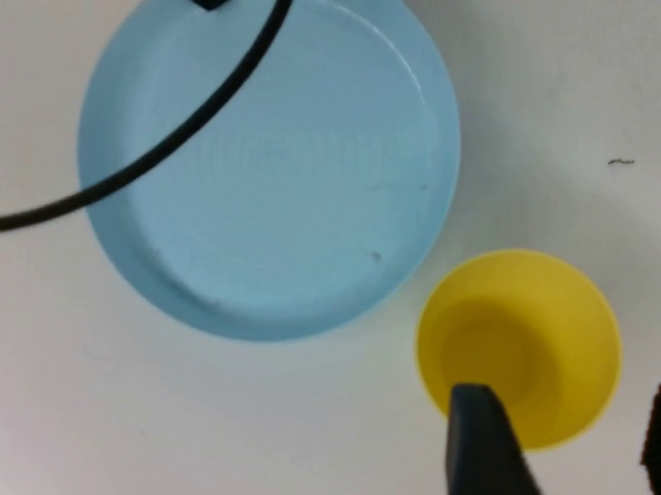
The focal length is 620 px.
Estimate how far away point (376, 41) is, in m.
0.363
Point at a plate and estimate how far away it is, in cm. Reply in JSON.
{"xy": [304, 203], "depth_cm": 34.8}
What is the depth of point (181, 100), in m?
0.375
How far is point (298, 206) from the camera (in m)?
0.348
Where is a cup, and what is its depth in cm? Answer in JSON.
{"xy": [517, 324], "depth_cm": 31.8}
